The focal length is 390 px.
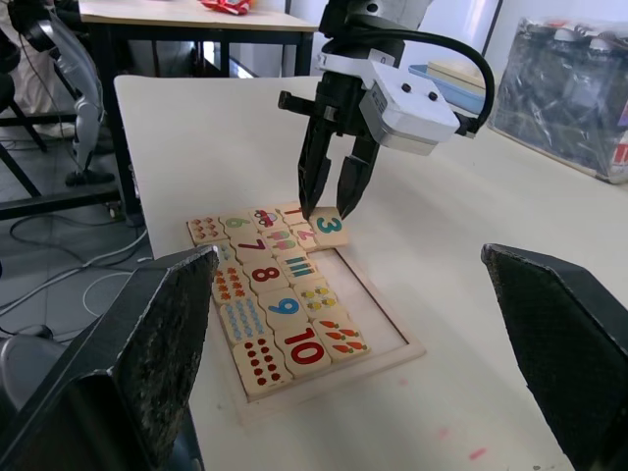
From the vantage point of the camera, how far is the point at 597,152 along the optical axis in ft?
1.661

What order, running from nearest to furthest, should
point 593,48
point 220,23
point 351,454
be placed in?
point 351,454, point 593,48, point 220,23

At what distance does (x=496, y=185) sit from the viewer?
471 mm

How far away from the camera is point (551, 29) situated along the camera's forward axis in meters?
0.530

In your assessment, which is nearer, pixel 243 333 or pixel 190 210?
pixel 243 333

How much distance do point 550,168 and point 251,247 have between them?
458mm

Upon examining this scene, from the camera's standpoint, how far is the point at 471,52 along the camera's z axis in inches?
8.69

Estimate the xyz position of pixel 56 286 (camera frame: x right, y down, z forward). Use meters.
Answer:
(-0.832, 0.175, 1.223)

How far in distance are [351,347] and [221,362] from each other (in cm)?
8.2

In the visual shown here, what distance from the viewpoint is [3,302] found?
1150mm

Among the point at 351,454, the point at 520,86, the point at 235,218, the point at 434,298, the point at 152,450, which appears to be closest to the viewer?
the point at 152,450

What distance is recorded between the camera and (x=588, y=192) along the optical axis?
48.3 centimetres

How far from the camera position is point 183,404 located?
7.4 centimetres

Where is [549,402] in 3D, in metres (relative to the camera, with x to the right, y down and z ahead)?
(0.047, 0.034, 0.074)

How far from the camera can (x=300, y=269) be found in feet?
0.987

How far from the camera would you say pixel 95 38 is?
1038 mm

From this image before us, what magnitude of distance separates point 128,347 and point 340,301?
0.756 ft

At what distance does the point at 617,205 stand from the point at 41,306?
141.2 centimetres

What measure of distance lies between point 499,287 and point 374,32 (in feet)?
0.625

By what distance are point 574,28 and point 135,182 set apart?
593mm

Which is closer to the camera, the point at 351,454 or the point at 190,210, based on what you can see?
the point at 351,454

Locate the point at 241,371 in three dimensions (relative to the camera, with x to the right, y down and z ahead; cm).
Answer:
(-4.2, 8.2, 22.4)

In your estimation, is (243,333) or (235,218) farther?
(235,218)
